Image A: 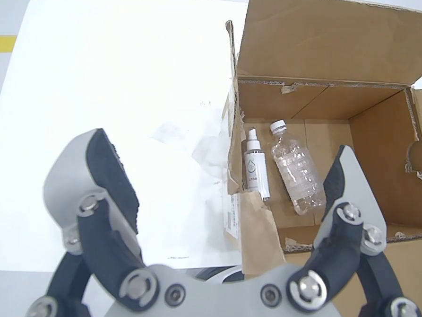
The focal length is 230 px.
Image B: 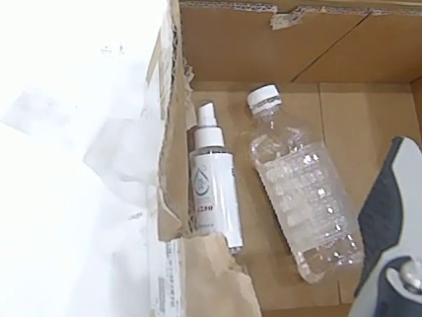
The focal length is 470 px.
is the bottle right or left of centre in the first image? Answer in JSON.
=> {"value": "right"}
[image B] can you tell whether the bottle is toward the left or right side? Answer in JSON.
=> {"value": "right"}
